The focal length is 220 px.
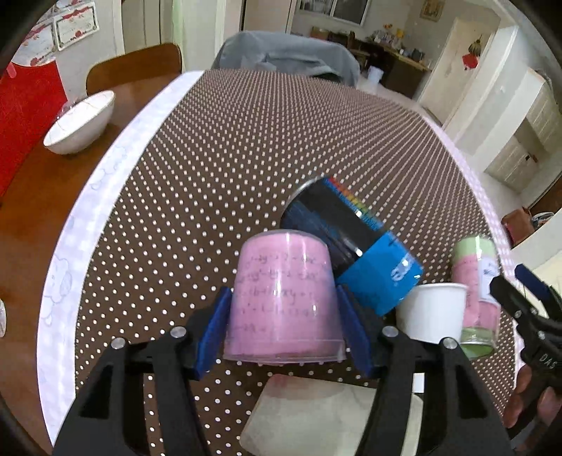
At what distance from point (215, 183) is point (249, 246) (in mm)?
133

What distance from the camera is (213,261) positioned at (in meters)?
0.179

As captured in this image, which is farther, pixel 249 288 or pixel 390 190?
pixel 390 190

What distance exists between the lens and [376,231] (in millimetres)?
139

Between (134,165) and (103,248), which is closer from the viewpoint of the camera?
(103,248)

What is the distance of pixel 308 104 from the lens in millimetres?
347

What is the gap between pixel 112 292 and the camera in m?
0.148

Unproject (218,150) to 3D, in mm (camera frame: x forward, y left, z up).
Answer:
(248, 81, 106)

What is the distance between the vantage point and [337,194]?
15.0cm

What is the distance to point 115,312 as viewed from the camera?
139mm

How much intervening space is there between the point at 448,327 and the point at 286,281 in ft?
0.435

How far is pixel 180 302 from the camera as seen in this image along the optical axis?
0.515 feet

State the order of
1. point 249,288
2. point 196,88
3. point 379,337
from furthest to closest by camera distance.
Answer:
point 196,88 → point 249,288 → point 379,337

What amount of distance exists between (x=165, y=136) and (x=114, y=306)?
23.5 centimetres

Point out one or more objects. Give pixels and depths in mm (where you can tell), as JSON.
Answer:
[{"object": "dotted brown tablecloth", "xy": [211, 168], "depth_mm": 231}, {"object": "pale green cup", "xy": [330, 417], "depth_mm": 81}, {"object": "pink plastic cup", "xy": [285, 298], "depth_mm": 95}, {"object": "white bowl", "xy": [81, 123]}]

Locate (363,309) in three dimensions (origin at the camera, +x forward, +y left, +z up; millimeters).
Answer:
(88, -36, -33)

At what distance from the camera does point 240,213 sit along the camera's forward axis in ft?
0.678

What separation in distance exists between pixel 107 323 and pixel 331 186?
22.3cm
